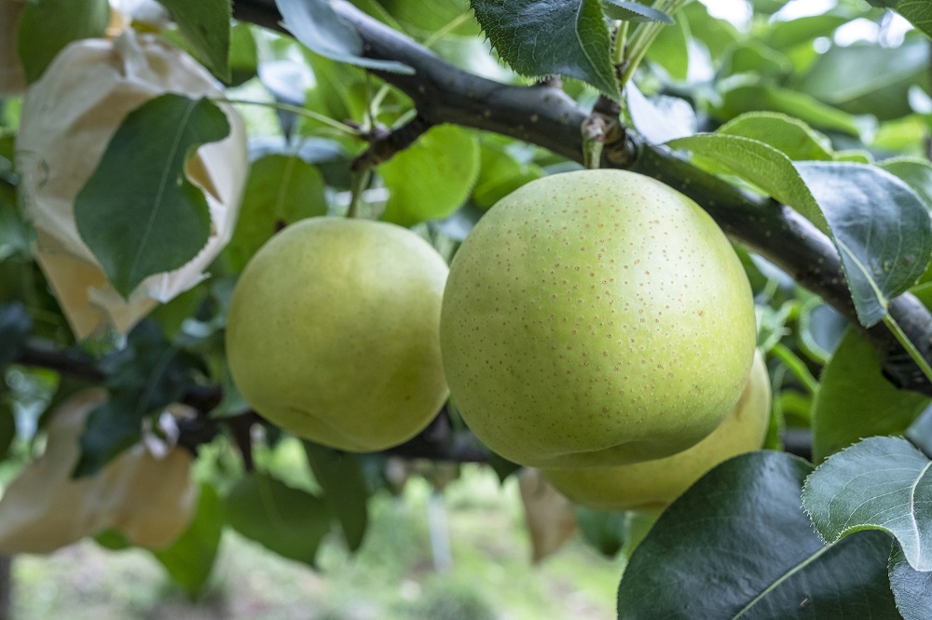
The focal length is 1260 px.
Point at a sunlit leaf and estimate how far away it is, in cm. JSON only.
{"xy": [274, 203], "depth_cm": 57.6}
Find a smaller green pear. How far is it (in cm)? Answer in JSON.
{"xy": [340, 333], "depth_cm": 44.2}
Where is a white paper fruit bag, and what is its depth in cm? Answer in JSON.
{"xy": [78, 148], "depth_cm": 50.9}
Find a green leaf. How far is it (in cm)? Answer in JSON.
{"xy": [149, 191], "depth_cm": 46.2}
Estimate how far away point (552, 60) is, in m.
0.364
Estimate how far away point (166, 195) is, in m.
0.461
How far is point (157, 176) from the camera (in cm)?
46.4
